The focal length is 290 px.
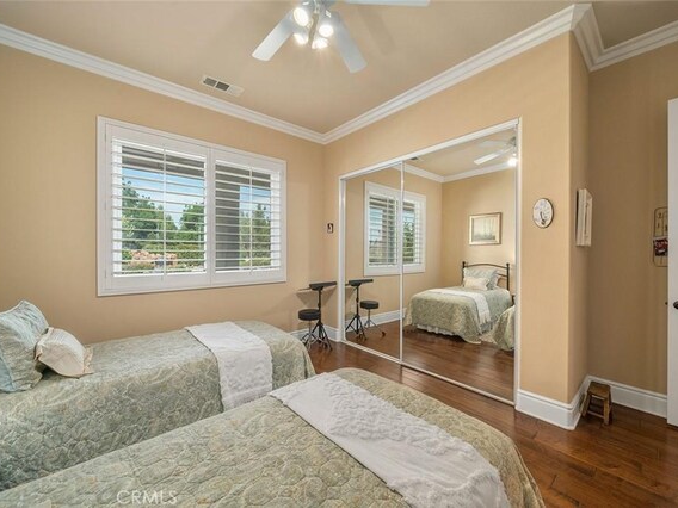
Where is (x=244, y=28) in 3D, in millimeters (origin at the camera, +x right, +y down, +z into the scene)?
(-722, -1736, 2274)

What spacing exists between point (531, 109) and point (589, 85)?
0.87 m

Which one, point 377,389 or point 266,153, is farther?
point 266,153

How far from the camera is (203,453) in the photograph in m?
1.07

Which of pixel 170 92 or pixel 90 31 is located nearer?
pixel 90 31

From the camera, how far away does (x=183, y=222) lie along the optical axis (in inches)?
125

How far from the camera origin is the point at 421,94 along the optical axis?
3.04 metres

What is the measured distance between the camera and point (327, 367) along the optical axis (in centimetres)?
328

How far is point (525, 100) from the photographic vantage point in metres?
2.28

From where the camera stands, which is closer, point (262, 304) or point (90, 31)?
point (90, 31)

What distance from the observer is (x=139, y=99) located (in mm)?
2978

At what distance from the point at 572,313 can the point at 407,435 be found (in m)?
1.80

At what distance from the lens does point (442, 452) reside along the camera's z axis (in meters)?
1.03

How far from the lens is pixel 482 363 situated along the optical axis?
283 cm

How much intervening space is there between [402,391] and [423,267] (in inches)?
81.0

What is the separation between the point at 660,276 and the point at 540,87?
178 cm

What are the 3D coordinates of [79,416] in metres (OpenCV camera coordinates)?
(-1.40, 0.88, 1.64)

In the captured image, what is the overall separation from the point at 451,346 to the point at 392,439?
2398 millimetres

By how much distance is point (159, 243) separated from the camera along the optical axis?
3.03 m

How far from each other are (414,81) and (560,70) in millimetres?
1264

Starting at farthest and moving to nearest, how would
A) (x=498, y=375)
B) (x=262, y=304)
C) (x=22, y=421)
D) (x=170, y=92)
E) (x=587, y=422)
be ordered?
1. (x=262, y=304)
2. (x=170, y=92)
3. (x=498, y=375)
4. (x=587, y=422)
5. (x=22, y=421)

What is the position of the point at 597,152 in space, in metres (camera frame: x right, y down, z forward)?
(2.31, -0.91, 2.51)

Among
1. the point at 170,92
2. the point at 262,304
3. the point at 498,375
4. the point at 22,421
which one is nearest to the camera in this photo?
the point at 22,421
